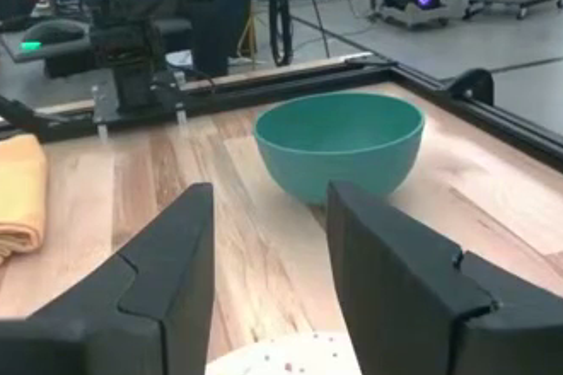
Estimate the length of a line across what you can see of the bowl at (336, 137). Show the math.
True size ≈ 12.6 cm
Opposite edges: (262, 155), (419, 138)
Size in pixels = √((419 - 262)² + (155 - 138)²) = 158 px
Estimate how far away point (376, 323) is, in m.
0.080
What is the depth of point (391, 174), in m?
0.441
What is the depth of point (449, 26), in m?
4.591
